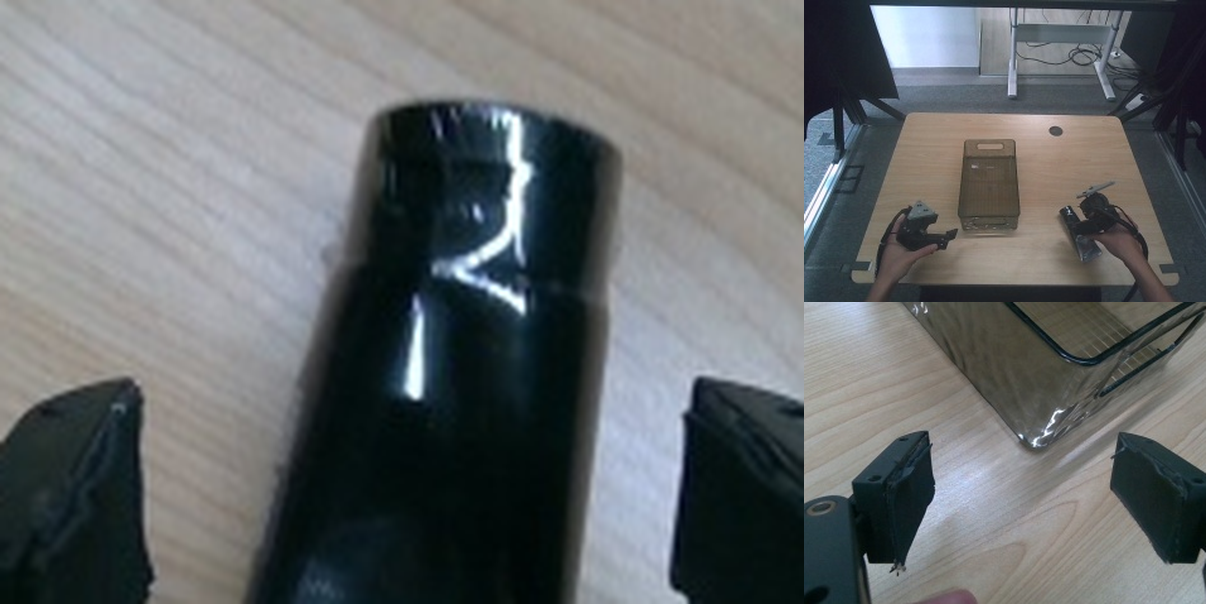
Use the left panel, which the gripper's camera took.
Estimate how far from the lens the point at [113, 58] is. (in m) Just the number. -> 0.175
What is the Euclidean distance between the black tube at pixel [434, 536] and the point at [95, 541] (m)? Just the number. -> 0.050
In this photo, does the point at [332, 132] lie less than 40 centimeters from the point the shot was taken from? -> yes
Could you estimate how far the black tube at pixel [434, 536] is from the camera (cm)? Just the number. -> 12.0
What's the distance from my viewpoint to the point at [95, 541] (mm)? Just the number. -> 80
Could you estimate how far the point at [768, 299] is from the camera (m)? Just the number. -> 0.170
